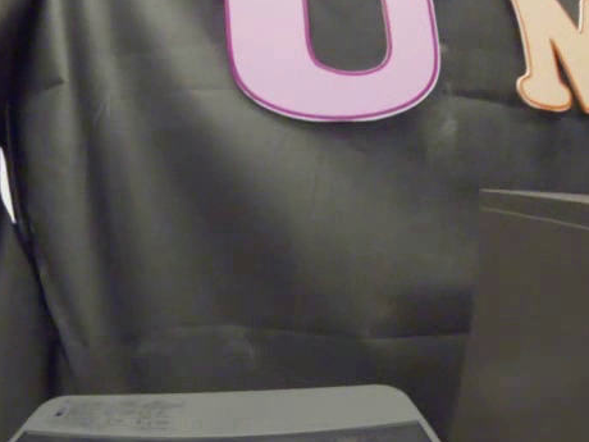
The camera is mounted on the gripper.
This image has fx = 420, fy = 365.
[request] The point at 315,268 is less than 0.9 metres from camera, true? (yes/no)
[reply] yes
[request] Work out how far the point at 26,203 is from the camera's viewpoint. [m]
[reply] around 0.366 metres
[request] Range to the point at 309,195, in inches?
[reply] around 15.4 inches
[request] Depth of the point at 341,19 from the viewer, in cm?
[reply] around 37.1 centimetres
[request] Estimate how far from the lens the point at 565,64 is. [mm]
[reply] around 392 millimetres
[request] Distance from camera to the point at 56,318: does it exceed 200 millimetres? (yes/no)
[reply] yes
